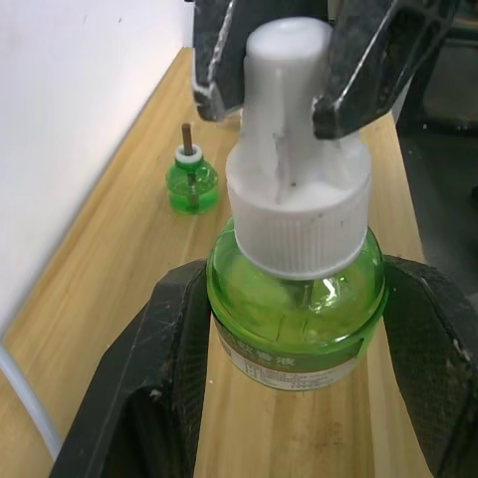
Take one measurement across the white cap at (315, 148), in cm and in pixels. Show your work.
Physical size ~ 2.2 cm
Edge pixels: (234, 148), (366, 148)
Apparent size = 366 - 234 = 132 px
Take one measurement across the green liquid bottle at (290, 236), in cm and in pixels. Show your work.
Physical size ~ 7.1 cm
Edge pixels: (263, 26), (310, 388)
Apparent size = sqrt((310 - 263)**2 + (388 - 26)**2) = 365 px
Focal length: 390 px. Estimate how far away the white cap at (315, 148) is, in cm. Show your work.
Depth = focal length * physical size / apparent size = 390 * 2.2 / 132 = 6.5 cm
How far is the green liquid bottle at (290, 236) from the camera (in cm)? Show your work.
Depth = focal length * physical size / apparent size = 390 * 7.1 / 365 = 7.6 cm
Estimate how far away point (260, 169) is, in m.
0.062
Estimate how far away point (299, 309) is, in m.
0.076
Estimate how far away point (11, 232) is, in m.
0.245
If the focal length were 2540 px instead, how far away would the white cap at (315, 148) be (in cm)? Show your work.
Depth = focal length * physical size / apparent size = 2540 * 2.2 / 132 = 42.3 cm
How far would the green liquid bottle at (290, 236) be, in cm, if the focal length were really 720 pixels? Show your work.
Depth = focal length * physical size / apparent size = 720 * 7.1 / 365 = 14.0 cm
